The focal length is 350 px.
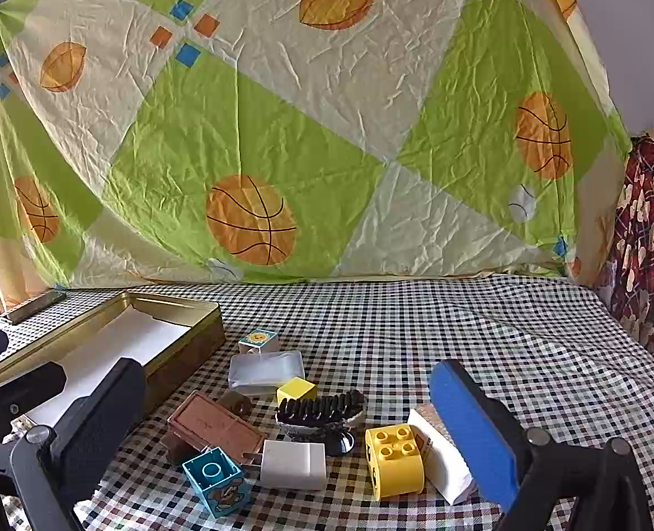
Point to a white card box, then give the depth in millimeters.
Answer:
[442,463], 204 millimeters

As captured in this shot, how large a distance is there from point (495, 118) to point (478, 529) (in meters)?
0.575

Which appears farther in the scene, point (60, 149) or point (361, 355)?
point (60, 149)

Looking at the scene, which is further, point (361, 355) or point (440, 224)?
point (440, 224)

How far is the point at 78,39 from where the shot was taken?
0.446 metres

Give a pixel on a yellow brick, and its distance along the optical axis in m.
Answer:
[394,461], 0.201 m

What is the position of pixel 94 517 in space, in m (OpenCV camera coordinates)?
(-0.167, 0.194, 0.160)

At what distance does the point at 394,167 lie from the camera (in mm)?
536

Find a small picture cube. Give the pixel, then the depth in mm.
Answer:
(259, 339), 385 mm

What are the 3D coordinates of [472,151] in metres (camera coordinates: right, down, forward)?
(0.250, -0.189, 0.522)

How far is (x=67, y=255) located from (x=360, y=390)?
67.1cm

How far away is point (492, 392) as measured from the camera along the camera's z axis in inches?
12.11

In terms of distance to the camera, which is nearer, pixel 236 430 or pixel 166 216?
pixel 236 430

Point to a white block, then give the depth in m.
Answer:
(293, 463), 0.218 m

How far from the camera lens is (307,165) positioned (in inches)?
21.18

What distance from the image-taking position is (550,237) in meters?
0.547

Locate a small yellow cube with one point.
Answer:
[295, 389]

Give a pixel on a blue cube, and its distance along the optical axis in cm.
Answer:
(218, 481), 18.9 cm

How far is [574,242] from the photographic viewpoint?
53.1 centimetres

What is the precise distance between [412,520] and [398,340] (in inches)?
10.10

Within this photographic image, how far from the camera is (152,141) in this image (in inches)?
20.50

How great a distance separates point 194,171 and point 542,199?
0.622m

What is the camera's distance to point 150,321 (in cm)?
47.5
